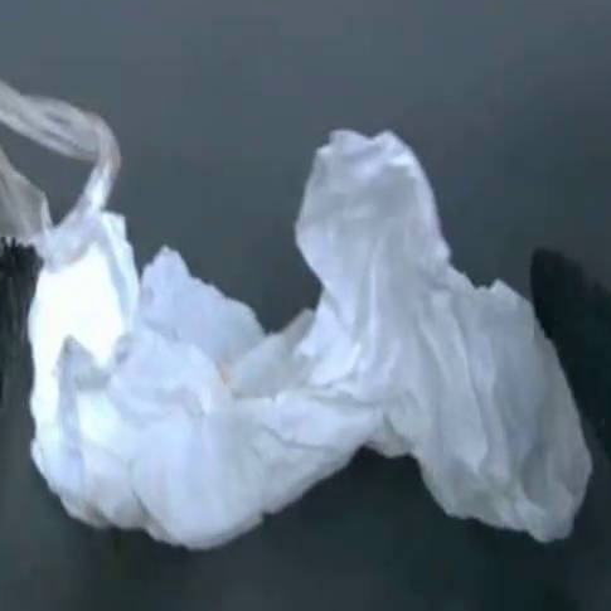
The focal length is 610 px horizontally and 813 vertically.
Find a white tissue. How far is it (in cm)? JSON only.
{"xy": [185, 422], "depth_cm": 12.0}
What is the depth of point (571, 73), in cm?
21.5
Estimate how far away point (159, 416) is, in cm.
12.2
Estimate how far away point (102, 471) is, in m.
0.122
